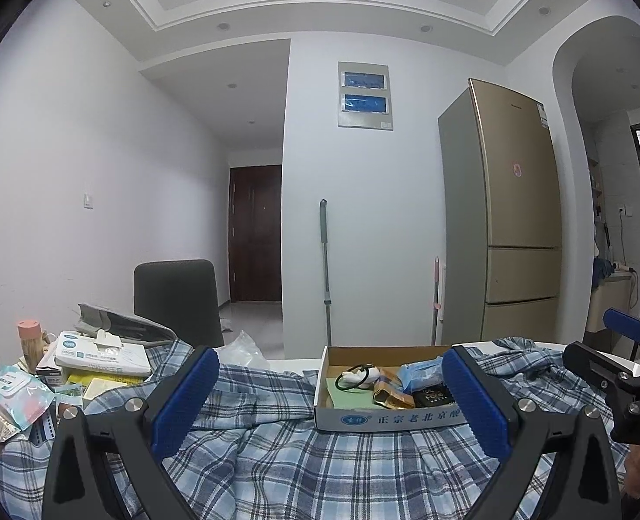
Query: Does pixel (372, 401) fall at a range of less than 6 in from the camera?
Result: nope
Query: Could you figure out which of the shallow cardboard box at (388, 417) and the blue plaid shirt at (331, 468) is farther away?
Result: the shallow cardboard box
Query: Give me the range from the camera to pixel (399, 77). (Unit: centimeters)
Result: roughly 140.1 cm
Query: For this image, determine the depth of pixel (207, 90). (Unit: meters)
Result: roughly 2.067 m
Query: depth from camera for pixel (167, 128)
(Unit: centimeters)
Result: roughly 207.9 cm
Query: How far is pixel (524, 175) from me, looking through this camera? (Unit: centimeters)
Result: roughly 93.6 cm
